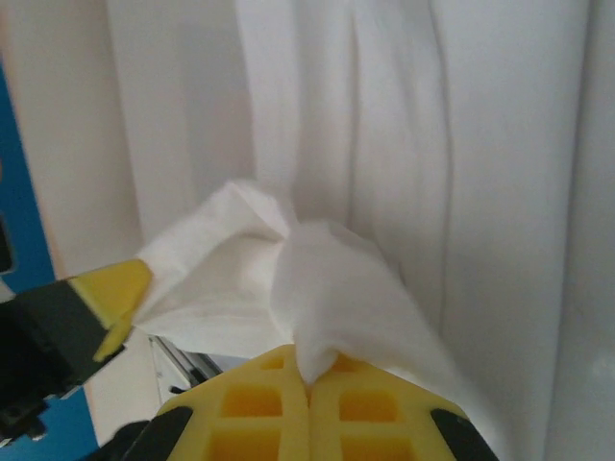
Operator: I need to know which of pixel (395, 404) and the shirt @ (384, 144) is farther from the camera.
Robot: the shirt @ (384, 144)
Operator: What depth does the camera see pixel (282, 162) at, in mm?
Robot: Approximately 276 millimeters.
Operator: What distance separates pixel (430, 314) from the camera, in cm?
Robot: Maybe 20.1 centimeters.
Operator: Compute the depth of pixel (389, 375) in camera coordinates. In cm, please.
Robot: 7.5 centimeters.
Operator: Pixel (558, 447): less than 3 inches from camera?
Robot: no
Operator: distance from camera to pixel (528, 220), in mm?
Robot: It's roughly 153 millimeters from the lens.
